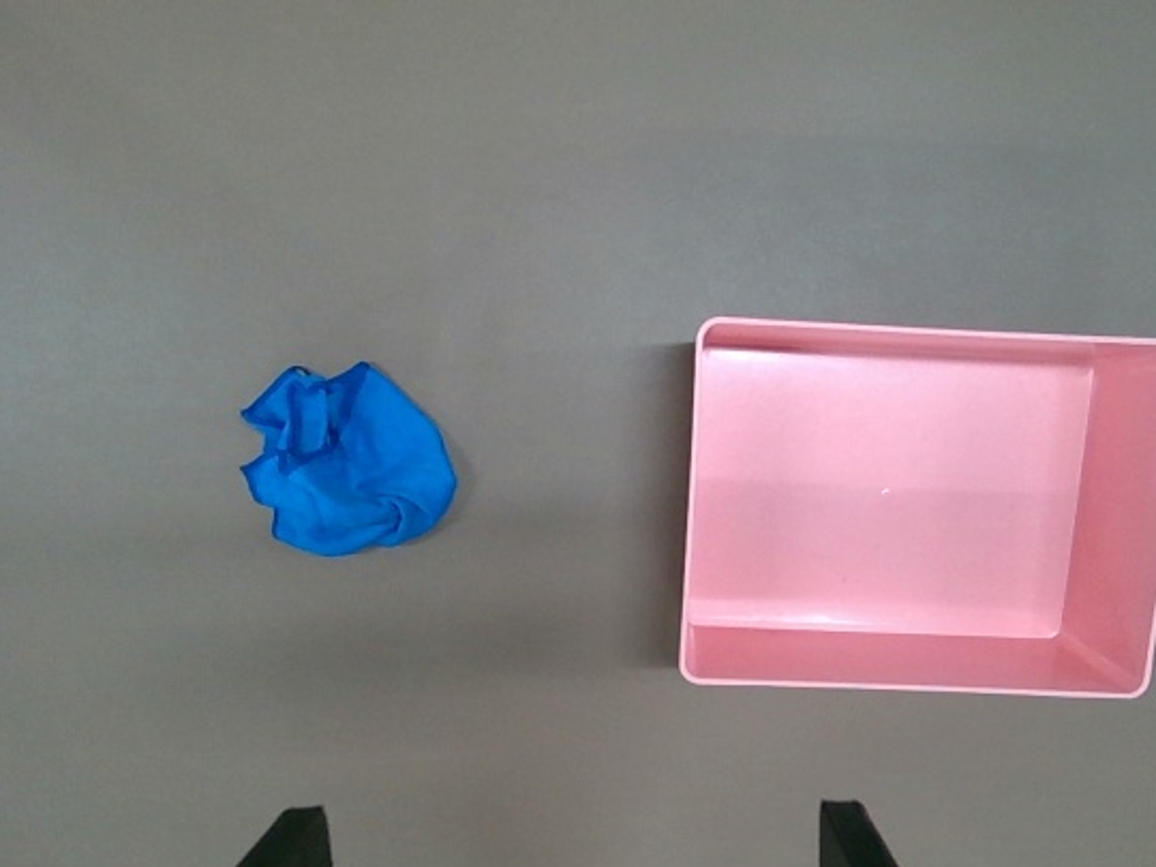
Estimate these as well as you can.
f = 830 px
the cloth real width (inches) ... 6
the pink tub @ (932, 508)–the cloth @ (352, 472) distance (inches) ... 17
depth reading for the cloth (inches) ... 24
